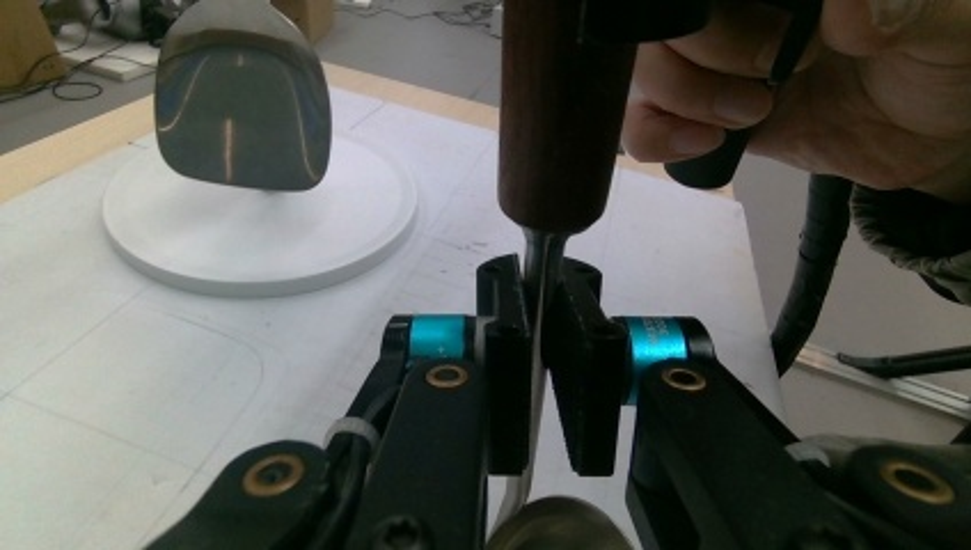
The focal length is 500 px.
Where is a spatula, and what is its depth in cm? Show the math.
Location: (243, 97)
Edges: (154, 95), (328, 95)
Size in the image = 328 - 154 = 174 px
Actual size ~ 8.5 cm
Depth = focal length * actual size / size in the image = 500 * 8.5 / 174 = 24.4 cm
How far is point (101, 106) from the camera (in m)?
1.65
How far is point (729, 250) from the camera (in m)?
0.41
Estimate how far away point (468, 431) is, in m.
0.06
